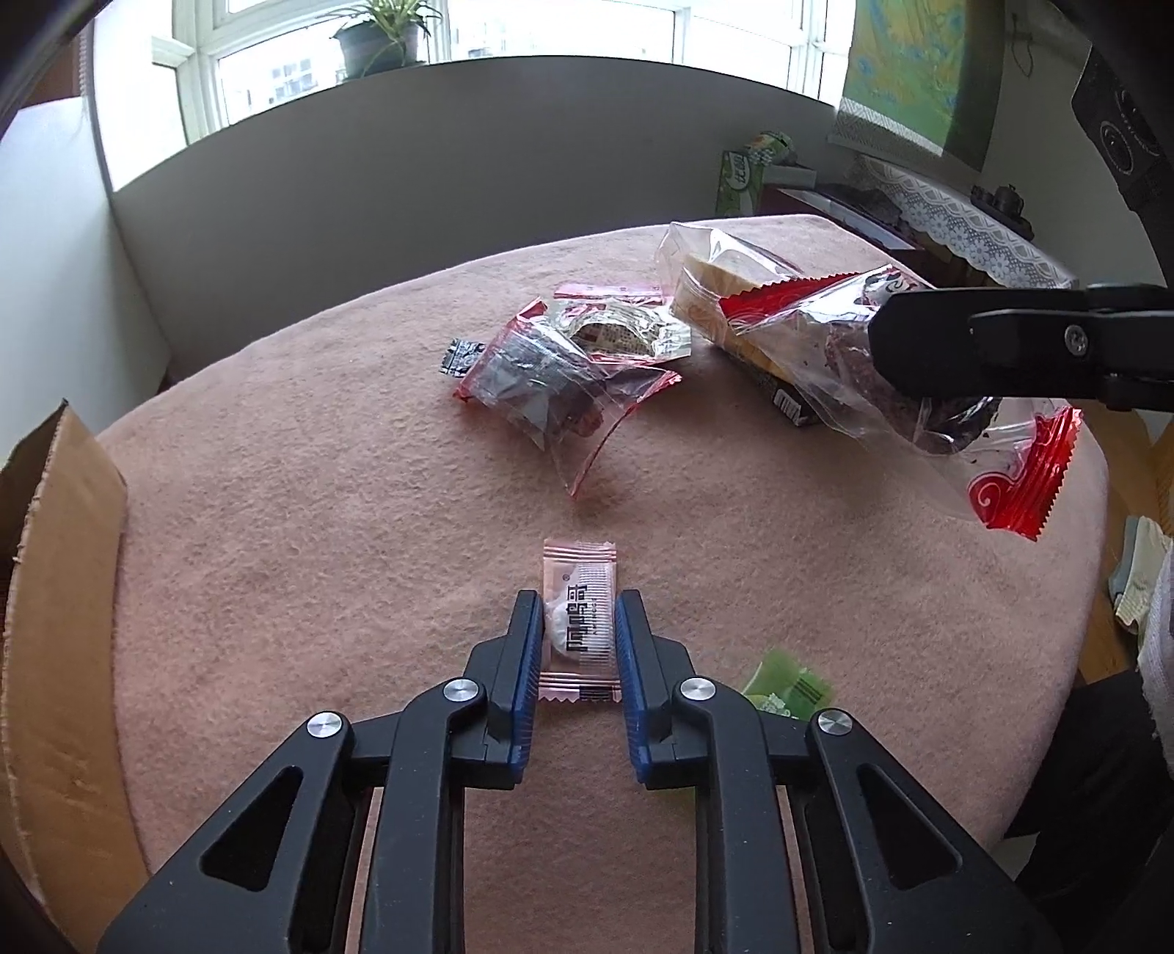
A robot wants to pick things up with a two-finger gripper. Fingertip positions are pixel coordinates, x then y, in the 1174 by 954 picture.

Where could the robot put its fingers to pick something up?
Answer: [[511, 460], [570, 329]]

